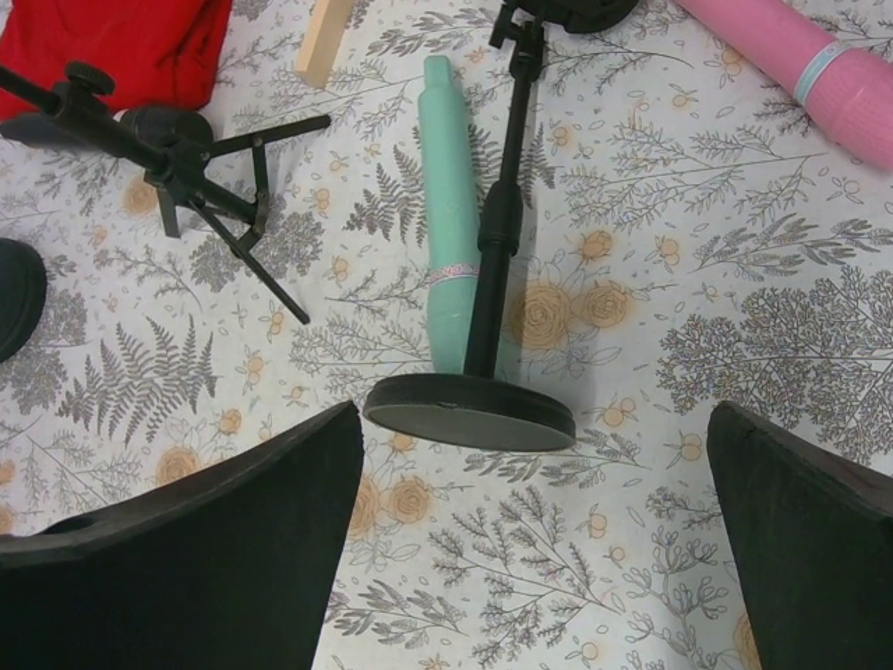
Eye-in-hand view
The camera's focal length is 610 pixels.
* **the pink microphone at pixel column 865, row 103 left or right of hand:** right
* **camera depth of the mint green stick microphone at pixel column 451, row 203:** 375 mm
* **the tripod stand at pixel column 176, row 161 axial distance ahead of gripper:** 235 mm
* **the tripod stand at pixel column 176, row 161 left-right relation to gripper:** left
* **side offset from the gripper to the mint green stick microphone at pixel column 451, row 203:** left by 53 mm
